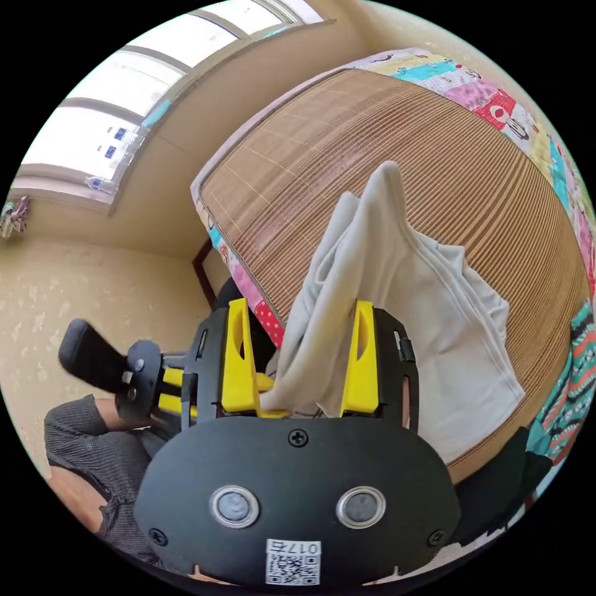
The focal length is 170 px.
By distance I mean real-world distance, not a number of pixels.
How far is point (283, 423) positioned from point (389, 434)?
0.117ft

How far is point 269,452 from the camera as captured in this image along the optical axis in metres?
0.040

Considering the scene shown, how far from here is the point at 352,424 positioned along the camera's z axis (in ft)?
0.155

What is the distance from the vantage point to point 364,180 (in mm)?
243

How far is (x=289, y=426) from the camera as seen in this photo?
0.047 meters

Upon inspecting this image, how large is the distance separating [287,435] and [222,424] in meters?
0.022

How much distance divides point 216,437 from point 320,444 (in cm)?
3.3

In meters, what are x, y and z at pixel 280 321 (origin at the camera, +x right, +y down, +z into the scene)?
(-0.031, 0.029, 0.294)

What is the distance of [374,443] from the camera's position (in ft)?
0.136

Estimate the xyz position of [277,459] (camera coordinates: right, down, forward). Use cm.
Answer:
(-0.6, 4.5, 3.9)

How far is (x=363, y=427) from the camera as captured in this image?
0.046m

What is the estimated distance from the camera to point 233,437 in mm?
43

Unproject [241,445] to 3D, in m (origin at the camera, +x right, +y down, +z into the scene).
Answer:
(-0.018, 0.043, 0.041)

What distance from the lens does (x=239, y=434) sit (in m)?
0.044

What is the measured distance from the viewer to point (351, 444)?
0.042 metres
